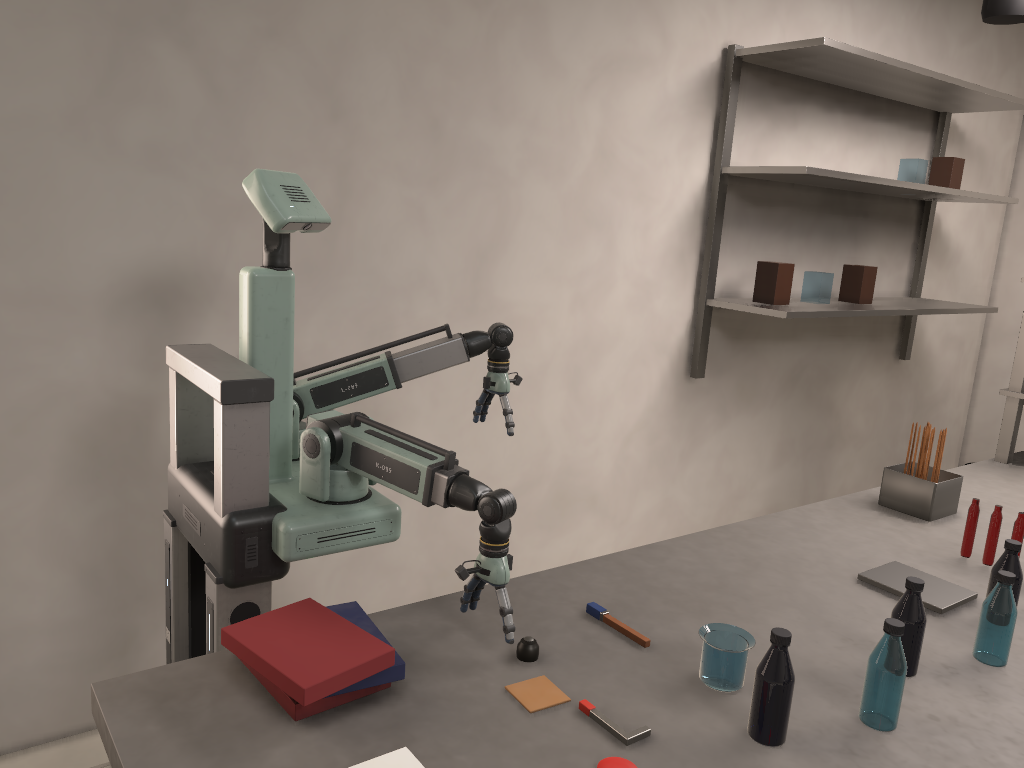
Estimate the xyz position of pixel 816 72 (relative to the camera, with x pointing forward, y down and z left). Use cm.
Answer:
(387.2, -145.8, -142.5)

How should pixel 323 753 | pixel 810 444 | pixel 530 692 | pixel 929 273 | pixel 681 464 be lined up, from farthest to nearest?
pixel 929 273
pixel 810 444
pixel 681 464
pixel 530 692
pixel 323 753

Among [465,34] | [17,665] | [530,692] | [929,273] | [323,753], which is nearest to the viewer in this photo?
[323,753]

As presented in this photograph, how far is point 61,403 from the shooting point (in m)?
2.396

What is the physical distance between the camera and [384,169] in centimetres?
283.9

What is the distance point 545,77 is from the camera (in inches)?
124.00

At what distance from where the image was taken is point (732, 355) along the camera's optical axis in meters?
4.148

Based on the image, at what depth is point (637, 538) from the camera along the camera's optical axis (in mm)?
4007

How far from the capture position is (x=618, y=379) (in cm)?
371.0

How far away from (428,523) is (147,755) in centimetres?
197.8

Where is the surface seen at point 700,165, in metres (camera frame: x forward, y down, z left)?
(3.738, -0.987, -0.852)

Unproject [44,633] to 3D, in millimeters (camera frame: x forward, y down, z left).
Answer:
(2497, 753, 1411)

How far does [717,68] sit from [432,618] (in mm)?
2897

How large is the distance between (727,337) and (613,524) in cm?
108.8

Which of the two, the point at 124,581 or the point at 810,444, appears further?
the point at 810,444

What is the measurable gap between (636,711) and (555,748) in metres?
0.196

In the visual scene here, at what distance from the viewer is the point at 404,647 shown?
166.1 cm

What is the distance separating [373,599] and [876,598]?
1.848 m

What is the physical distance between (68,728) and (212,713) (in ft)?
5.151

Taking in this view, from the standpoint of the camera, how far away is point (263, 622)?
4.996 feet

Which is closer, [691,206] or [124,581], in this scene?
[124,581]

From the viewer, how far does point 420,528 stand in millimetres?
3237

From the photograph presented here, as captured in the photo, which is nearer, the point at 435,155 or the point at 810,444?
the point at 435,155
